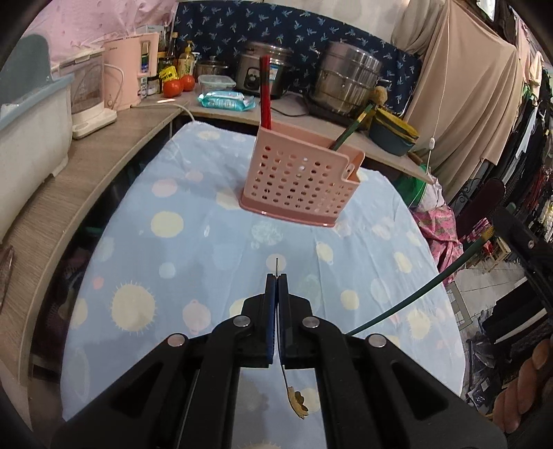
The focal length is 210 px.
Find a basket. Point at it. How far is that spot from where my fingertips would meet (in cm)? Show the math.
Where the fingertips would meet: at (276, 279), depth ≈ 13.1 cm
Basket: at (300, 181), depth ≈ 32.4 cm
Forward = object depth - fingertip depth = 32.4 - 13.1 = 19.3 cm
Right of the fingertips ≈ 3.6 cm
Down from the fingertips ≈ -10.1 cm
Total distance = sqrt(forward^2 + right^2 + down^2) = sqrt(19.3^2 + 3.6^2 + (-10.1)^2) = 22.1 cm
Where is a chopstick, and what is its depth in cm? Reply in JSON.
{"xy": [263, 61], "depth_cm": 20.3}
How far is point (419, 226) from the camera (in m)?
0.904
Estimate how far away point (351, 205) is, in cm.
47.0
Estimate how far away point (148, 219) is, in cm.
28.9
